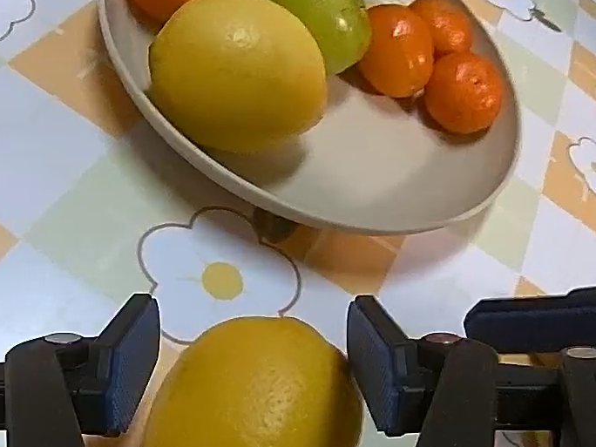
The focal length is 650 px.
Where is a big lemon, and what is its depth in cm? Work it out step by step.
Location: (235, 69)
Edges: (175, 11), (298, 134)
Size in pixels = sqrt((298 - 175)^2 + (134 - 11)^2) = 174 px
True size: about 5.9 cm
Distance = focal length * true size / size in pixels = 650 * 5.9 / 174 = 22.0 cm
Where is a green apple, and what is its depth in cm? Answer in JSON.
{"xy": [321, 17], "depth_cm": 24.6}
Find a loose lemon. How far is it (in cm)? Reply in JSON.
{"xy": [253, 408], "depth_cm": 12.9}
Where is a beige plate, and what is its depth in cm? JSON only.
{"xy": [436, 195], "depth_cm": 26.0}
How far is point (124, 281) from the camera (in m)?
0.204
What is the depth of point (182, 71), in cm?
20.8
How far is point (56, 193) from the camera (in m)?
0.214
